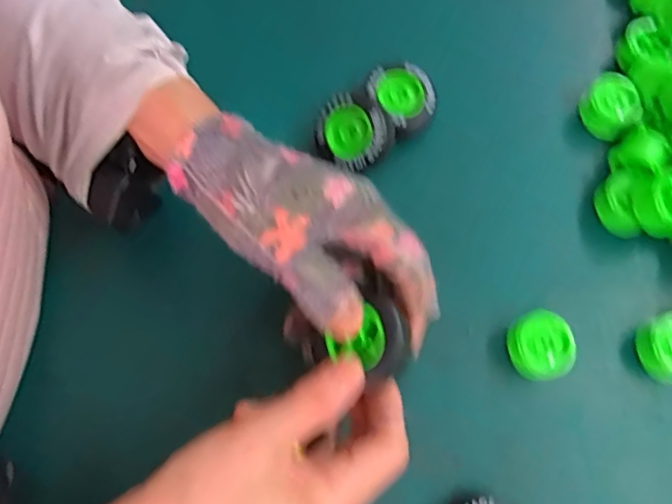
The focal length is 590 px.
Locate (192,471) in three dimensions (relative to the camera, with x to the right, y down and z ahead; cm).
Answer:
(-6.1, 9.3, 25.1)

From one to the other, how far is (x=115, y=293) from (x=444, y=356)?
8.37 inches

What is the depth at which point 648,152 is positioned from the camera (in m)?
0.370

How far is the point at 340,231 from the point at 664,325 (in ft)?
0.715

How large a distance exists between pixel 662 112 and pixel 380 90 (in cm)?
18.9

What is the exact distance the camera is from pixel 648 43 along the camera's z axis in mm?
409

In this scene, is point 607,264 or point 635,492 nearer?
point 635,492

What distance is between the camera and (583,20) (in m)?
0.483

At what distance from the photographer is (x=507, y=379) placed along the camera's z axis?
361mm

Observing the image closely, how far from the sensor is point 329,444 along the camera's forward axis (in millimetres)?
295

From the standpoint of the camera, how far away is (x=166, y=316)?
1.249 ft

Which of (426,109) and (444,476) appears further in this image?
(426,109)

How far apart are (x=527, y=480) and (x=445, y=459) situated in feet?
0.160

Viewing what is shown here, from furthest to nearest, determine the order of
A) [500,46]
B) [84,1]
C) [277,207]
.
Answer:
[500,46], [84,1], [277,207]

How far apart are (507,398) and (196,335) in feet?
0.652

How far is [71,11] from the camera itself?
32.3 centimetres

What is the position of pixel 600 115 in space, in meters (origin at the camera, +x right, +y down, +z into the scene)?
(0.180, -0.093, 0.397)

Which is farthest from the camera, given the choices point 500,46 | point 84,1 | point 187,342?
point 500,46

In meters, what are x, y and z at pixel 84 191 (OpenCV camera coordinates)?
(-0.140, -0.034, 0.331)

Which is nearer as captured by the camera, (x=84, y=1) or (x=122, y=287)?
(x=84, y=1)

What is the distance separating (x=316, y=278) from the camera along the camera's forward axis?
0.280m

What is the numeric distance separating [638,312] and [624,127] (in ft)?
0.404

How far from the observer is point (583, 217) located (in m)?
0.399
